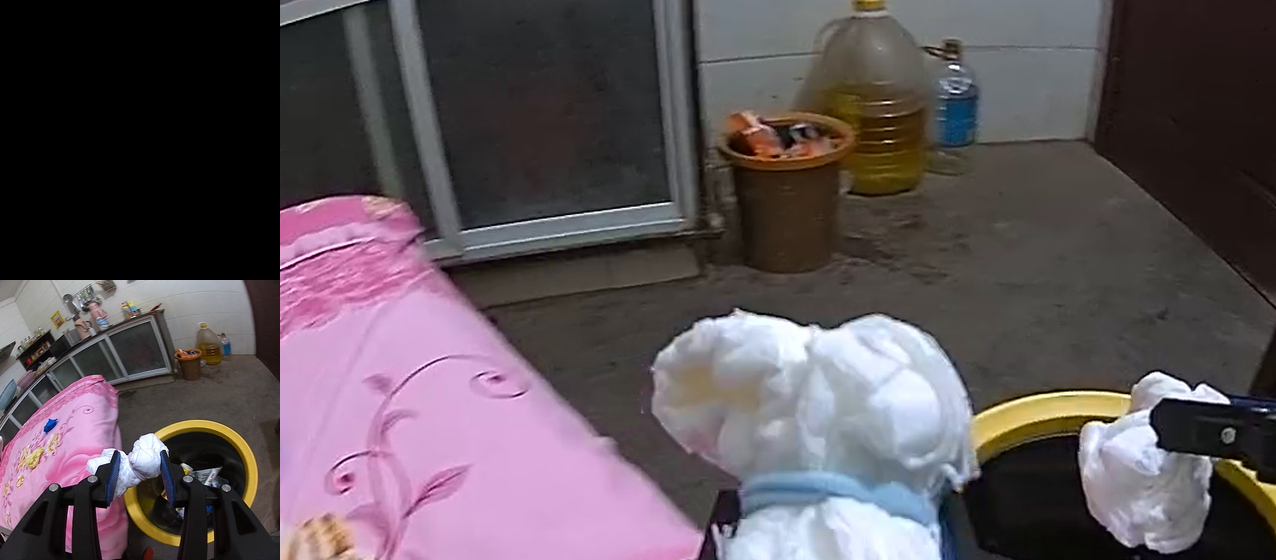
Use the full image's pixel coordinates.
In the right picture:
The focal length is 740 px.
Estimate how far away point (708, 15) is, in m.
1.693
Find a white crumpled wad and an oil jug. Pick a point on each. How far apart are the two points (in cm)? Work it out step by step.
White crumpled wad: pixel (835, 544), depth ≈ 9.4 cm
Oil jug: pixel (873, 94), depth ≈ 169.4 cm
Offset in the image plane ≈ 59.1 cm
Depth offset = 169.4 - 9.4 = 160.0 cm
Straight-line distance = sqrt(offset in the image plane^2 + depth offset^2) = sqrt(59.1^2 + 160.0^2) = 170.6 cm
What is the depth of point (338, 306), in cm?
47.8
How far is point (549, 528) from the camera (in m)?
0.334
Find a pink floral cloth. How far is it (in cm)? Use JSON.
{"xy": [415, 449], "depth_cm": 36.6}
